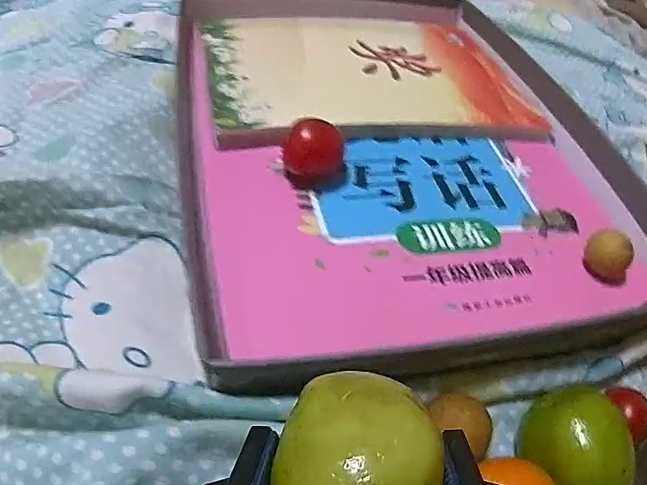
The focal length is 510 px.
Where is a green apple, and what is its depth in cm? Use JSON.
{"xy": [360, 455], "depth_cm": 9.7}
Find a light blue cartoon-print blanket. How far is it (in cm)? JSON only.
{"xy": [41, 333], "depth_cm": 16.2}
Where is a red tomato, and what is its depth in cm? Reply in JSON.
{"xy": [634, 408], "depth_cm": 18.2}
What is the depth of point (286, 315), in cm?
18.4
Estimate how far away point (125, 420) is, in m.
0.135
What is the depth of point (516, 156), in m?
0.276
